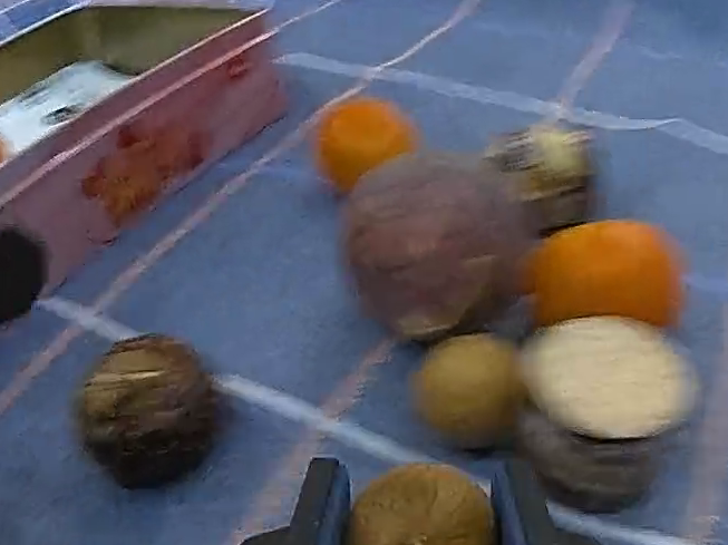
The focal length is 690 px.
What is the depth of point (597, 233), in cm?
16.6
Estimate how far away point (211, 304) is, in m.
0.196
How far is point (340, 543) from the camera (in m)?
0.101
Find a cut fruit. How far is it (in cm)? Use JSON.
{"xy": [608, 399], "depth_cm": 12.9}
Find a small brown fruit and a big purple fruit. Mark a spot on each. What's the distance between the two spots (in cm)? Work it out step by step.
Small brown fruit: pixel (471, 388), depth ~ 14.2 cm
Big purple fruit: pixel (435, 246), depth ~ 15.0 cm
Gap across the image ~ 3.1 cm
Depth gap = 15.0 - 14.2 = 0.8 cm
Total distance = sqrt(gap across the image**2 + depth gap**2) = sqrt(3.1**2 + 0.8**2) = 3.2 cm
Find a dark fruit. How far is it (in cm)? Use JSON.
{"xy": [147, 410], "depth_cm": 14.1}
